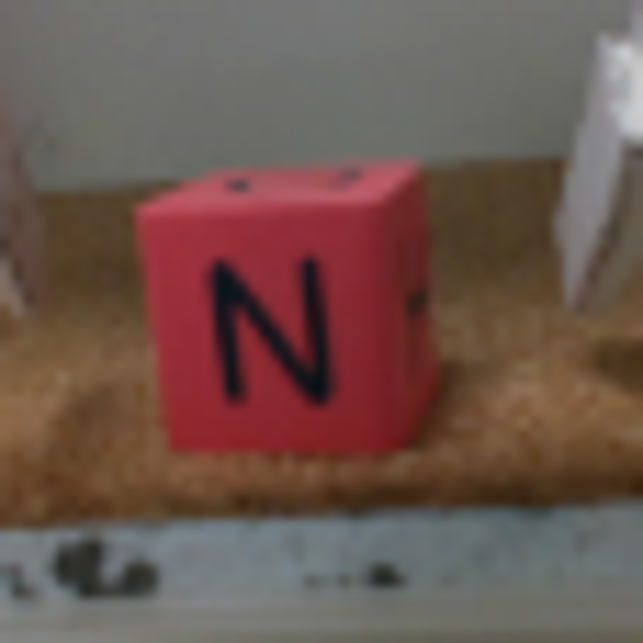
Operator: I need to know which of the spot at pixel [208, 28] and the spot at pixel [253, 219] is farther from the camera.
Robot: The spot at pixel [208, 28]
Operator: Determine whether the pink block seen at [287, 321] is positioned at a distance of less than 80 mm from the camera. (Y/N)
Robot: N
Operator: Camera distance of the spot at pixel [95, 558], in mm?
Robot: About 147 mm
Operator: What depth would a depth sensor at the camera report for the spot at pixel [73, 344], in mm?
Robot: About 217 mm
